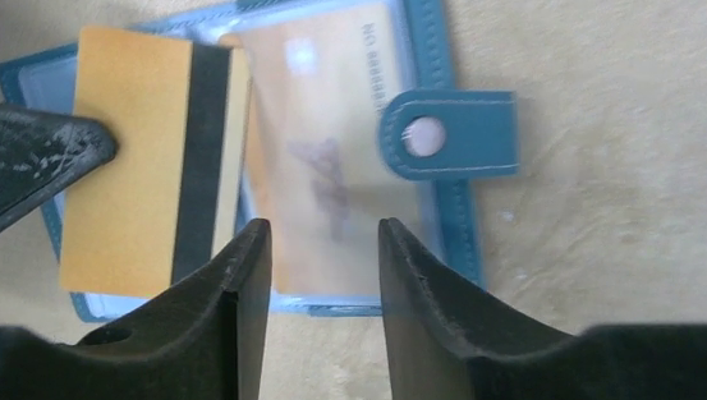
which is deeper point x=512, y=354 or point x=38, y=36 Point x=38, y=36.
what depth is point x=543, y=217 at Approximately 160 millimetres.
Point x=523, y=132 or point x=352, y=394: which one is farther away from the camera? Point x=352, y=394.
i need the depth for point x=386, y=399 Approximately 199 millimetres.
